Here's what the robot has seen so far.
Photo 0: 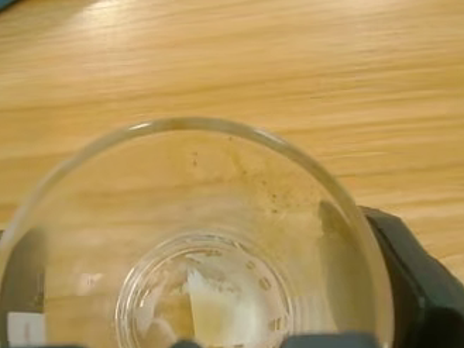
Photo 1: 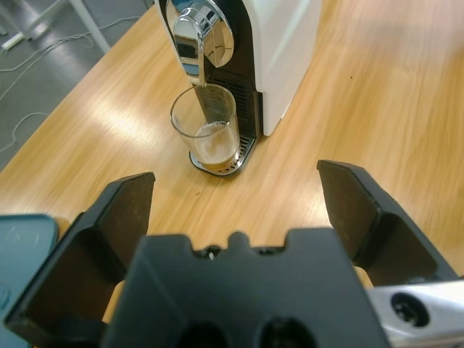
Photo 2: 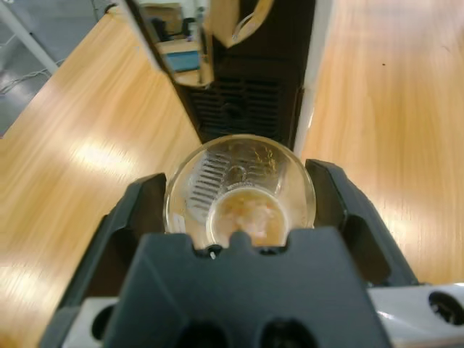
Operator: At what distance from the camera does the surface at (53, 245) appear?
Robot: 22cm
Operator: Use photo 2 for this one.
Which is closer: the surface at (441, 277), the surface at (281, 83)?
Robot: the surface at (281, 83)
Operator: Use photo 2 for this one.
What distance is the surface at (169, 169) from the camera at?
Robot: 24cm
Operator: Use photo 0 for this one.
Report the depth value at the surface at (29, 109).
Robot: 18cm
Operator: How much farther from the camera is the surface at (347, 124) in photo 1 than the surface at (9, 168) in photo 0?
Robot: 16cm
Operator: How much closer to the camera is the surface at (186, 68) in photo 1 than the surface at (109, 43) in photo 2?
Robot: 16cm
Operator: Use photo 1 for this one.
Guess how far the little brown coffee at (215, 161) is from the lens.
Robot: 27cm
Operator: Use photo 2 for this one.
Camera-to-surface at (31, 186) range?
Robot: 26cm
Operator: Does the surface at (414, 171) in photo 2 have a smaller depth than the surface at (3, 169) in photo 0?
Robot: no
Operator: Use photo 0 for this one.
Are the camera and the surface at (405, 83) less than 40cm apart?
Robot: yes
